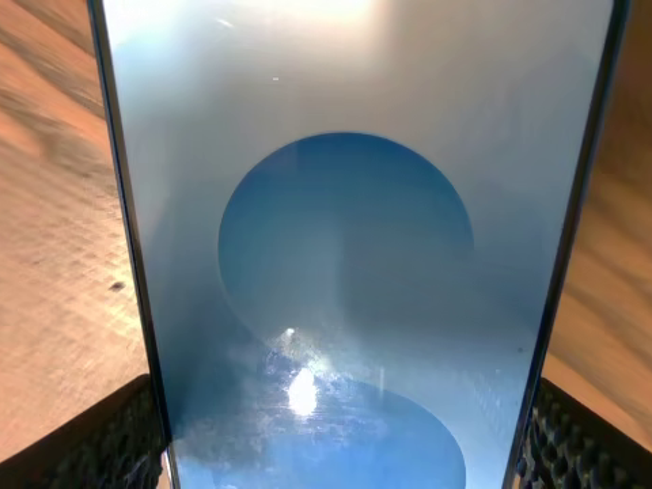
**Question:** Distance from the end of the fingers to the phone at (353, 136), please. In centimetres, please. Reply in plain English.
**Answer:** The gap from the gripper tips to the phone at (353, 136) is around 5.6 cm.

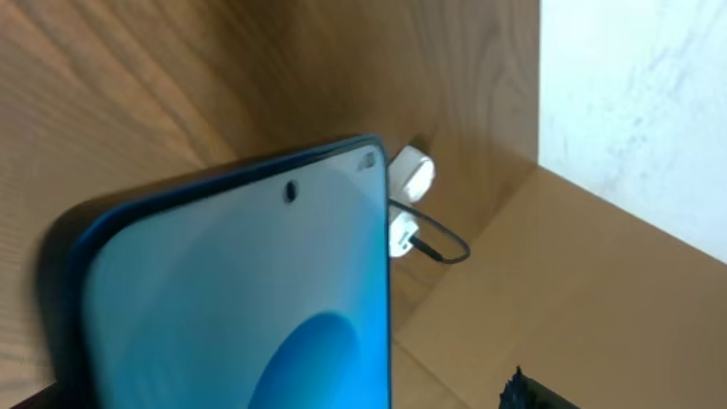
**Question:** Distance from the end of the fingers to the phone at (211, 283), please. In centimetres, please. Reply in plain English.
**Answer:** The gap from the gripper tips to the phone at (211, 283) is around 4.3 cm.

